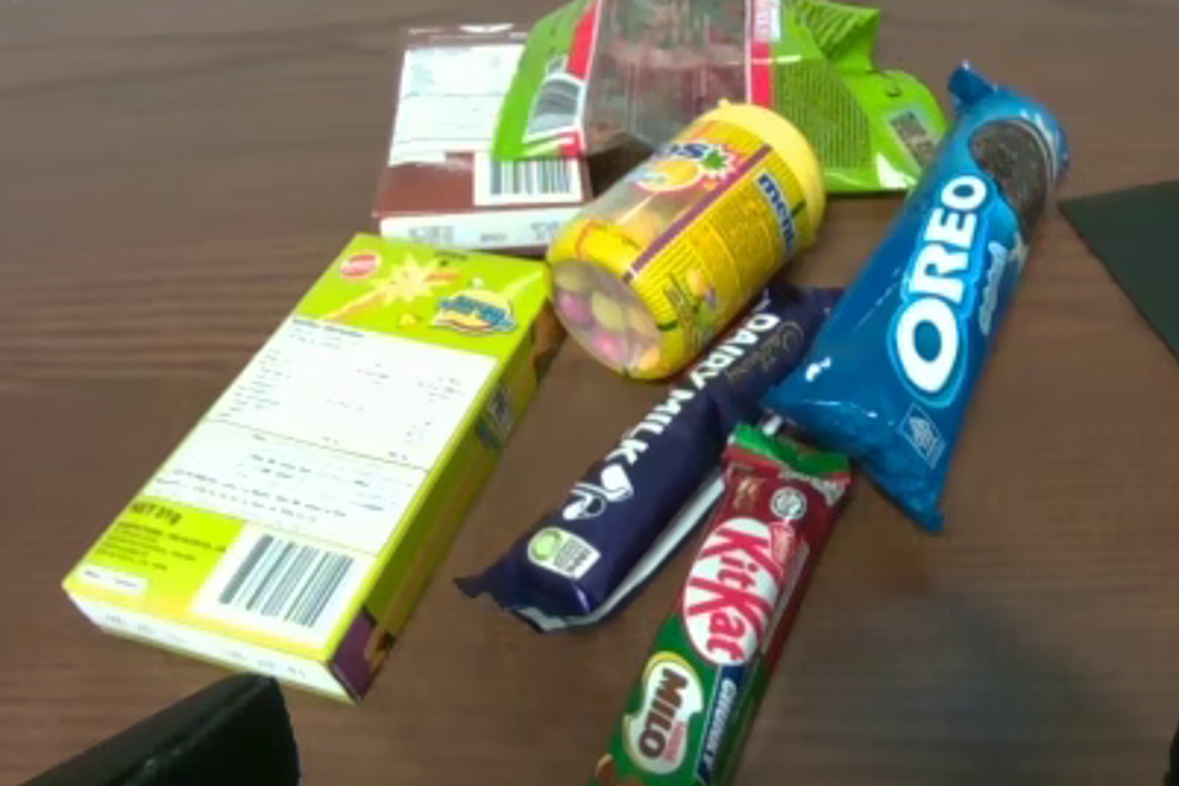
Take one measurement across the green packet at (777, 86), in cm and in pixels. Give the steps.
Real size ≈ 16.9 cm
Edge pixels: (520, 62), (934, 102)
Size in the image = √((934 − 520)² + (102 − 62)²) = 416 px
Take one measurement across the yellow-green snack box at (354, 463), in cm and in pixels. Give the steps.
Real size ≈ 8.0 cm
Edge pixels: (226, 391), (458, 523)
Size in the image = √((458 − 226)² + (523 − 391)²) = 267 px
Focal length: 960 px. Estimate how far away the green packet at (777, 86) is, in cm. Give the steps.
Depth = focal length × real size / size in the image = 960 × 16.9 / 416 = 39.0 cm
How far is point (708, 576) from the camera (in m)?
0.233
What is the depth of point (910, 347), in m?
0.260
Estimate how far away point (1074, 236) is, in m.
0.347
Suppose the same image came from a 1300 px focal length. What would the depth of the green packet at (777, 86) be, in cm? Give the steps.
Depth = focal length × real size / size in the image = 1300 × 16.9 / 416 = 52.8 cm
